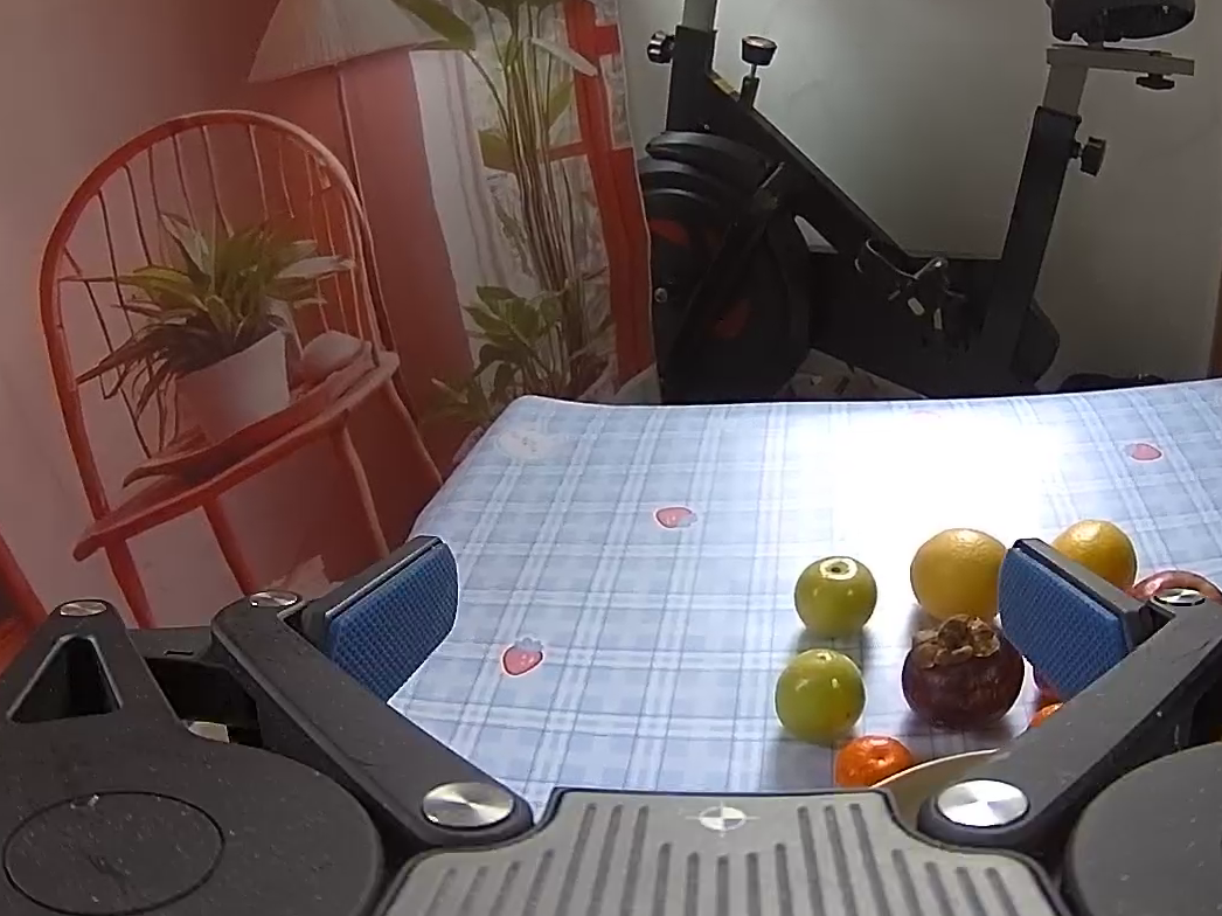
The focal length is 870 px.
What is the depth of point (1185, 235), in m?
1.317
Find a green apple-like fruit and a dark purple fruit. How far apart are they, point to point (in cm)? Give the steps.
Green apple-like fruit: pixel (835, 596), depth ≈ 45.7 cm
Dark purple fruit: pixel (965, 674), depth ≈ 37.6 cm
Offset in the image plane ≈ 5.6 cm
Depth offset = 45.7 − 37.6 = 8.1 cm
Distance = √(offset in the image plane² + depth offset²) = √(5.6² + 8.1²) = 9.8 cm
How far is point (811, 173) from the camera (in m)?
1.310
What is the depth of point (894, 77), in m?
1.472
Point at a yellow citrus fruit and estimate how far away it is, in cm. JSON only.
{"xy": [1095, 538], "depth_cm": 44.5}
